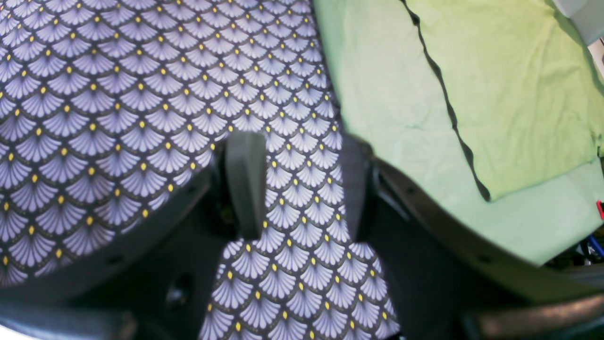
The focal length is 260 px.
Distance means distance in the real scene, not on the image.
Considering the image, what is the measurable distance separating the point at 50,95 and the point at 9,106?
2.8cm

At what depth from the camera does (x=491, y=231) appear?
13.46 inches

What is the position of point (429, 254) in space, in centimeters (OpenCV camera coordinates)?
(3.1, 2.1, 6.4)

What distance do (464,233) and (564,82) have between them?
2.414 ft

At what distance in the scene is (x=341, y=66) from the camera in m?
0.317

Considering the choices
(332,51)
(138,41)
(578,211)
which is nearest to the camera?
(138,41)

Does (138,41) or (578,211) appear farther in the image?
(578,211)

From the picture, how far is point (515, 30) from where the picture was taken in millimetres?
540

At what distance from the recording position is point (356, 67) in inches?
13.21

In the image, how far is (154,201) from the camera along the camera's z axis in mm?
213

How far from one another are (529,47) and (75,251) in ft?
2.616

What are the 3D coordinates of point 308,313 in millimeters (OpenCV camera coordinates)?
(5, 127, 228)

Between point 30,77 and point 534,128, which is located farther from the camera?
point 534,128

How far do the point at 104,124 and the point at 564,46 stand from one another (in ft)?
3.036

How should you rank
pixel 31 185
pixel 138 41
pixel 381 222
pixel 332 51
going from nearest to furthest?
1. pixel 381 222
2. pixel 31 185
3. pixel 138 41
4. pixel 332 51

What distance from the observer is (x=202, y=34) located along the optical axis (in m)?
0.289

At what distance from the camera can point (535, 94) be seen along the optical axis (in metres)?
0.481

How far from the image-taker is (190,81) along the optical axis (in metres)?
0.265

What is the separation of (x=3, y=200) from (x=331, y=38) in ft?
1.150

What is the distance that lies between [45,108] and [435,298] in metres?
0.301

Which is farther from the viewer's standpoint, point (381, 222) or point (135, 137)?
point (135, 137)

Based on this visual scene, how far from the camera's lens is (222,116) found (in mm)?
266

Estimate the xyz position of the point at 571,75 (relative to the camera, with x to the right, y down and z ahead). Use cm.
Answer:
(60.4, -21.4, 57.1)
